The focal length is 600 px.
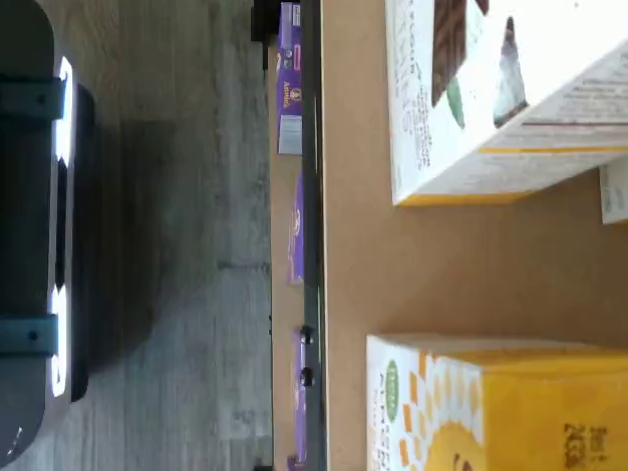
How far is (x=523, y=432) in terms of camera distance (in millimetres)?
120

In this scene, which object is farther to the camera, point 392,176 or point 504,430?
point 392,176

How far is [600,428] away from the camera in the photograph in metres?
0.120

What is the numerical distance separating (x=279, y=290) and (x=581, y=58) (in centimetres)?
81.1

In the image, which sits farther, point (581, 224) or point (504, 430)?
point (581, 224)

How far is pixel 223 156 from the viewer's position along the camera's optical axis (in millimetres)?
993

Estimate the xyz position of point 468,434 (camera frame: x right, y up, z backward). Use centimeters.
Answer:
(3.3, -4.2, -12.8)

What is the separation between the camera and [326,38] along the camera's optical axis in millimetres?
265

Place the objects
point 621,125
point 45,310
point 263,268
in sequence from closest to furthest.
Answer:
point 621,125
point 45,310
point 263,268

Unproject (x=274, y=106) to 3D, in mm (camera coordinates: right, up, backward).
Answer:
(-61, 198, -937)

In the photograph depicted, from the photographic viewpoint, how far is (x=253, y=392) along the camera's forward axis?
0.950 metres

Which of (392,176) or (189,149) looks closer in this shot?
(392,176)

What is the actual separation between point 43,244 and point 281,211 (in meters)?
0.377

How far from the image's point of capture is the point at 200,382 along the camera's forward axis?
3.099ft

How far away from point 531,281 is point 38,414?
1.722ft

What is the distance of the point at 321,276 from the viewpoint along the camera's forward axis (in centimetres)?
26.5

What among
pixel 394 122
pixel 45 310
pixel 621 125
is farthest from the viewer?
pixel 45 310

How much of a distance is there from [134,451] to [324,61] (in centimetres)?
82.0

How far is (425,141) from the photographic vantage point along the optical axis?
20.5cm

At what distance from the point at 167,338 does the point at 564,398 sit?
2.894 ft

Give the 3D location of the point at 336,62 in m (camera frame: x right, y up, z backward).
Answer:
(0.010, 0.075, -0.264)

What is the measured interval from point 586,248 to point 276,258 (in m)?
0.673

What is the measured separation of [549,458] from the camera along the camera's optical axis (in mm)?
119
